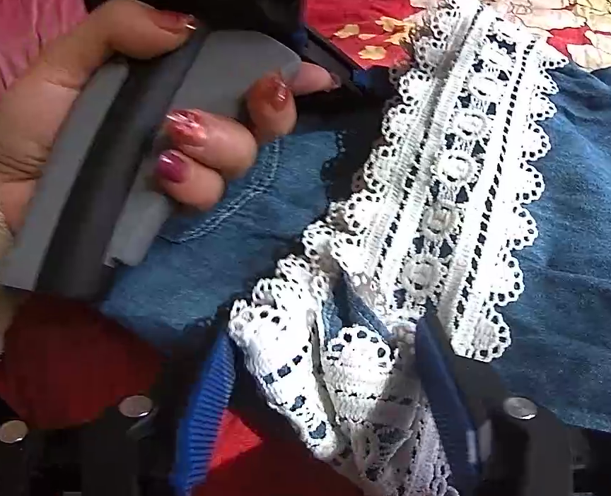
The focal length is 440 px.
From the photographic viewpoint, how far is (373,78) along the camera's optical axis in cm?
20.6

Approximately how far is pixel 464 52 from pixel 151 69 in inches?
4.79

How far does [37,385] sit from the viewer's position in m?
0.181

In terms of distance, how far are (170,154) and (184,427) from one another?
79mm

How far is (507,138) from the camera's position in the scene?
144 mm

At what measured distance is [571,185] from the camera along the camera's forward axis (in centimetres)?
13.9

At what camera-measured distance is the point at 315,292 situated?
130 mm

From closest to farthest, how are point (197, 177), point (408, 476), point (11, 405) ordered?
point (408, 476), point (197, 177), point (11, 405)

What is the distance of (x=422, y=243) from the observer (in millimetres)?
136

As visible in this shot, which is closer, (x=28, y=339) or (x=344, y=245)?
(x=344, y=245)

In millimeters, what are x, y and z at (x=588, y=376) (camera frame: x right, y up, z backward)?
(84, -40, -106)

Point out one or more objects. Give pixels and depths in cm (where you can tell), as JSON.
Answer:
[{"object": "lace hem", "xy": [458, 189]}, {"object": "pink blanket", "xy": [6, 27], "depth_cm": 49.4}]

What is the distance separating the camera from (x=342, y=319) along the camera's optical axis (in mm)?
129

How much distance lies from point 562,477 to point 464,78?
0.145 metres

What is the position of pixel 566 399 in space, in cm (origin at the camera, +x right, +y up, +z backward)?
(7.5, -4.6, -10.4)

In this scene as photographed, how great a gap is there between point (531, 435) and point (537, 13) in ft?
1.179

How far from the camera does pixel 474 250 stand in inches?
5.17

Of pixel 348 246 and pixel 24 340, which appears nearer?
pixel 348 246
